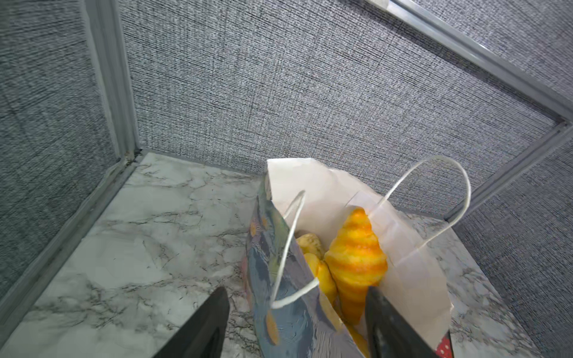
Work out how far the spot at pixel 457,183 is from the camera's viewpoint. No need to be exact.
73 centimetres

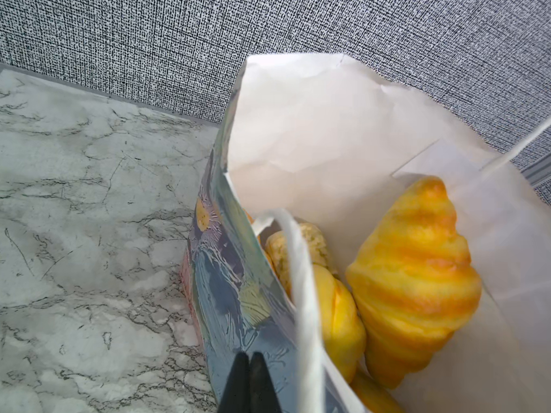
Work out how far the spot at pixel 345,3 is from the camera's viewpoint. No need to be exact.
40 centimetres

